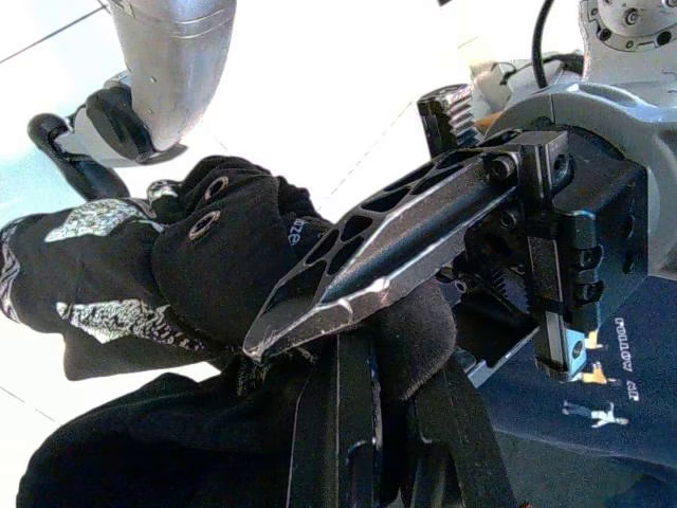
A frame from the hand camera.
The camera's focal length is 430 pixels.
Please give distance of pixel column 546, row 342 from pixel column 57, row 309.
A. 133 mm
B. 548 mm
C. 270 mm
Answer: C
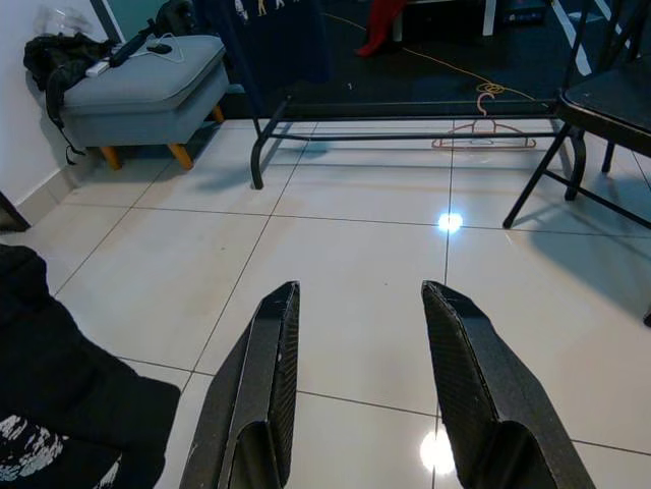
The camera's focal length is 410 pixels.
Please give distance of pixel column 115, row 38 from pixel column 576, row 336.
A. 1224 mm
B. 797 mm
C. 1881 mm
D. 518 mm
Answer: C
